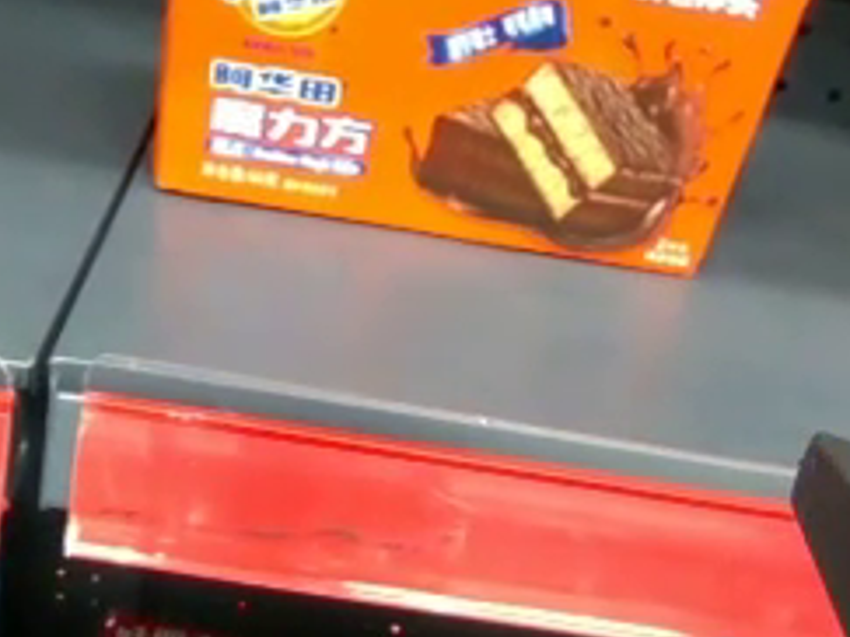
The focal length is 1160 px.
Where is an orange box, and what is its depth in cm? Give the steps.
Location: (487, 61)
Edges: (169, 3), (767, 96)
Apparent size = √((767 − 169)² + (96 − 3)²) = 605 px
Real size ≈ 17.6 cm
Depth = focal length × real size / apparent size = 1160 × 17.6 / 605 = 33.7 cm
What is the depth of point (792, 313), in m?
0.370
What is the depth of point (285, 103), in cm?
34.7
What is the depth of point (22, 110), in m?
0.409
